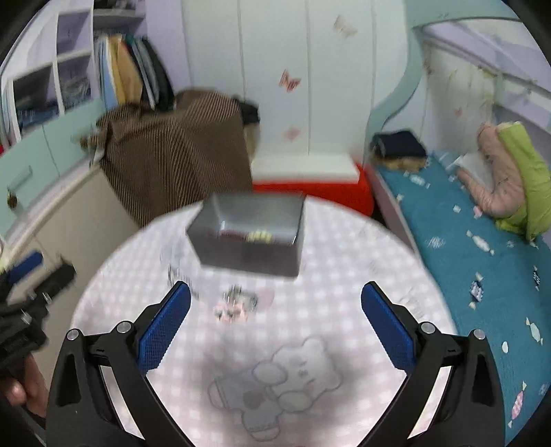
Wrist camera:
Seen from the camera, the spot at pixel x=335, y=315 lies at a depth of twenty-two centimetres.
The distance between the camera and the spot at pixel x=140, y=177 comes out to seventy centimetres.
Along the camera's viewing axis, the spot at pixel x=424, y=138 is one hundred eleven centimetres out.
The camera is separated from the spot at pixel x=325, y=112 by one hundred sixteen centimetres.
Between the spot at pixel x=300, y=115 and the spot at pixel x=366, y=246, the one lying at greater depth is the spot at pixel x=300, y=115.
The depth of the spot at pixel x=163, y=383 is sixteen centimetres.
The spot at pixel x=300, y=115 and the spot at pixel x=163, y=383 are one hundred thirty-six centimetres apart.
